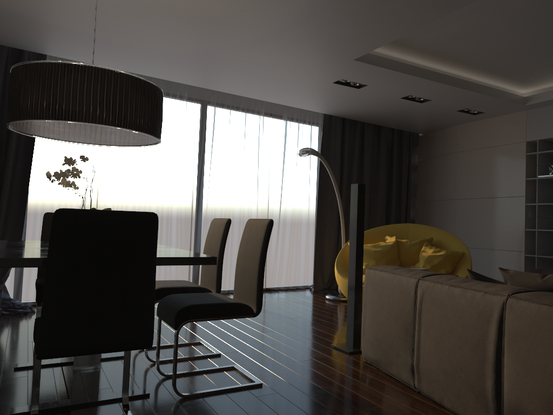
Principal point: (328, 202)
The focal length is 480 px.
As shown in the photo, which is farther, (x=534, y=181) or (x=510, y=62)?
(x=534, y=181)

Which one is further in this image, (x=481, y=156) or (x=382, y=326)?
(x=481, y=156)

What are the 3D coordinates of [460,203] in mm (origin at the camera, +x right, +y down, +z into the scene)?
(1914, 10, 6908)

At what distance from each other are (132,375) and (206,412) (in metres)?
0.77

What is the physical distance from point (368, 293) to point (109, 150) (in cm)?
371

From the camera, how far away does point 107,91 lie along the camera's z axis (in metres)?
2.48

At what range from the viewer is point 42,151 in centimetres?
498

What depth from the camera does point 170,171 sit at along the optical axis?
5777 millimetres

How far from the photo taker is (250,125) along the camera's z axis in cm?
648

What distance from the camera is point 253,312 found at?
272 cm

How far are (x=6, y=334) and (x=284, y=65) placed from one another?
332 cm

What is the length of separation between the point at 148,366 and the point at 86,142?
58.8 inches

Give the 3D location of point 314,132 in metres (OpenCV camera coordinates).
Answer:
(-0.22, -1.06, 7.16)

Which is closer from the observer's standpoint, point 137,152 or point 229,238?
point 137,152

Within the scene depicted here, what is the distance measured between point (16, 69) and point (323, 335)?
288 cm

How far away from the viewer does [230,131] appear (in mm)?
6324

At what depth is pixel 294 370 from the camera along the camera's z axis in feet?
10.0

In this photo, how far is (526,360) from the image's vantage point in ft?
6.30

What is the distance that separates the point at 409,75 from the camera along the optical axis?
4.87 metres

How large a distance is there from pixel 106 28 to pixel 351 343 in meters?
3.23

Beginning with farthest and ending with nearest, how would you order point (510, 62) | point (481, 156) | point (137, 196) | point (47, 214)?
1. point (481, 156)
2. point (137, 196)
3. point (510, 62)
4. point (47, 214)

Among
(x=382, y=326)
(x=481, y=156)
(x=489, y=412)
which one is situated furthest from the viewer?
(x=481, y=156)

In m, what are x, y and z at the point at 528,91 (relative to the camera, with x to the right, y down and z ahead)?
(2.48, -1.38, 5.90)
